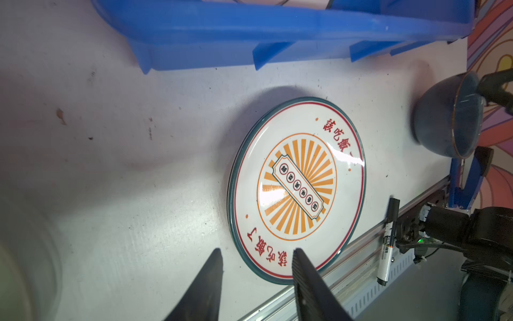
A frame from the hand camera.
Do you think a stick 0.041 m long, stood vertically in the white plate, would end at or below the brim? no
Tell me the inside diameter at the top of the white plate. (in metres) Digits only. 0.190
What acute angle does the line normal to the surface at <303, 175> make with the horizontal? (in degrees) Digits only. 90
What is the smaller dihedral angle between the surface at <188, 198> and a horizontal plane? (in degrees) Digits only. 0
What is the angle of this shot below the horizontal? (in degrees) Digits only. 63
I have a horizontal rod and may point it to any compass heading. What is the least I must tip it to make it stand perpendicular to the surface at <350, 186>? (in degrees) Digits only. 60
